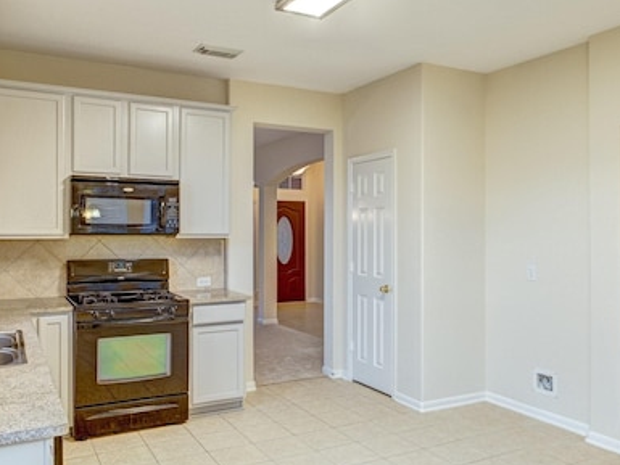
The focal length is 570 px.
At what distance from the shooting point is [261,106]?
5.08 metres

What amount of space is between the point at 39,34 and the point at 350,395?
361 centimetres

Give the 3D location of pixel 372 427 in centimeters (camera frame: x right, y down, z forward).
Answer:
(45, 139, 405)

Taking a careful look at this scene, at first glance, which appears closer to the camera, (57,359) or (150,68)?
(57,359)

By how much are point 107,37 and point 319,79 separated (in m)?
1.79

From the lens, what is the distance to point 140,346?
402 cm

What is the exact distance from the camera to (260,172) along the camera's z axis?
8.68 meters

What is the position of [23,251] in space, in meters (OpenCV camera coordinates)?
(-2.13, 0.14, 4.28)

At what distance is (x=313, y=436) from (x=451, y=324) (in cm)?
145

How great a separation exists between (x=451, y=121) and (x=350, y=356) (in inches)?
91.5

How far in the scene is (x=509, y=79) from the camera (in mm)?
4466

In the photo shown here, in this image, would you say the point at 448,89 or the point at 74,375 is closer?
the point at 74,375

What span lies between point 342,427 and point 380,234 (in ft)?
5.38

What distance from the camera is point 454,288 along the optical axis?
4.55m

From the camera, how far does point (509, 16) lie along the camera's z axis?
3.41 meters

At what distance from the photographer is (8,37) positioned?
3946 mm

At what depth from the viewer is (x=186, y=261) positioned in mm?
4866

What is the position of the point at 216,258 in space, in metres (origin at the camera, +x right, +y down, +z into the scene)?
(-0.81, 0.22, 4.98)

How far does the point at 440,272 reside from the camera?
176 inches

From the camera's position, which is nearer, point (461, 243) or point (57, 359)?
point (57, 359)

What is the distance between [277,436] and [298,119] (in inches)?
110
